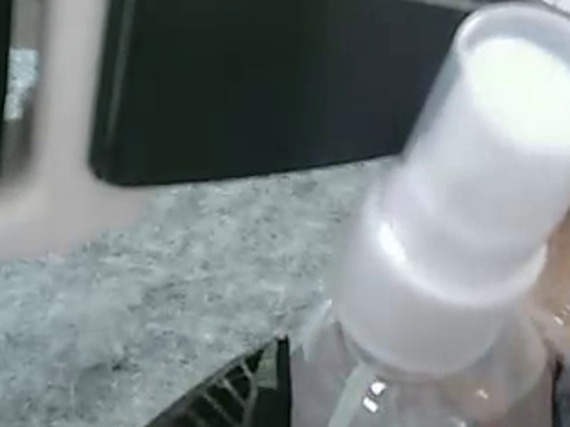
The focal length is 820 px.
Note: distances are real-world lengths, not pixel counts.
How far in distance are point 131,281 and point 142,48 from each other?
0.681ft

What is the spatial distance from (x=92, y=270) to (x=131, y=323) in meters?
0.026

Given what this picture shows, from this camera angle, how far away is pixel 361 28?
91 mm

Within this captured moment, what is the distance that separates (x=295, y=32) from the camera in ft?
0.282

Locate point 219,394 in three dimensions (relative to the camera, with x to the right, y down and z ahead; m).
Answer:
(-0.009, 0.025, 0.117)

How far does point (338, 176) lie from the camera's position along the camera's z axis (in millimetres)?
337

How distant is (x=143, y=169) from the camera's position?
8.6 cm

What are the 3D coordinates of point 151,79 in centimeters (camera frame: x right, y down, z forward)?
(-1.3, -1.3, 8.2)

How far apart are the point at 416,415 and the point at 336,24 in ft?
0.198

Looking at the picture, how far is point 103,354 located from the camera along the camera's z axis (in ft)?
0.847

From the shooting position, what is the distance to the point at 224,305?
0.912 feet

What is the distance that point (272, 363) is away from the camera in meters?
0.129

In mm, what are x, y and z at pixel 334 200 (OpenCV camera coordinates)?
(19, -5, 325)

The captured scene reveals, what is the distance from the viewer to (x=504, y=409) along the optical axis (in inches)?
4.66

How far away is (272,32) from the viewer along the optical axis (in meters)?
0.085

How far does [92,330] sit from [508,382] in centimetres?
17.3
